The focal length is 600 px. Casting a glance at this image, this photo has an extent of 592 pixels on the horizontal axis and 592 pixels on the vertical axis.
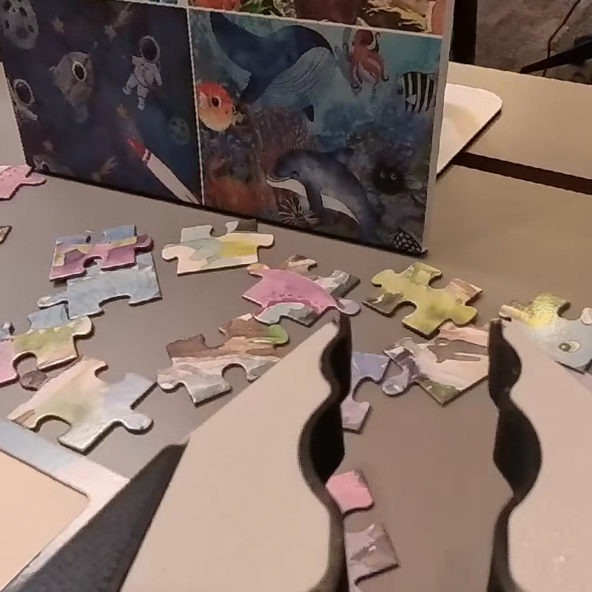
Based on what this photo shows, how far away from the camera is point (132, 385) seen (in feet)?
0.984

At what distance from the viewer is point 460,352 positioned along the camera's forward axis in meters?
0.280

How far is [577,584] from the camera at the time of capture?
0.202 feet

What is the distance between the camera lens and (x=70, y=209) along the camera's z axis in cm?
44.2

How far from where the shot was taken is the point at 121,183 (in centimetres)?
44.9

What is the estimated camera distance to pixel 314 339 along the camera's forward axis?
124 mm

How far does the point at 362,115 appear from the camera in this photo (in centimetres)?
33.7

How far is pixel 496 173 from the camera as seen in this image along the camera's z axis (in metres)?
0.407
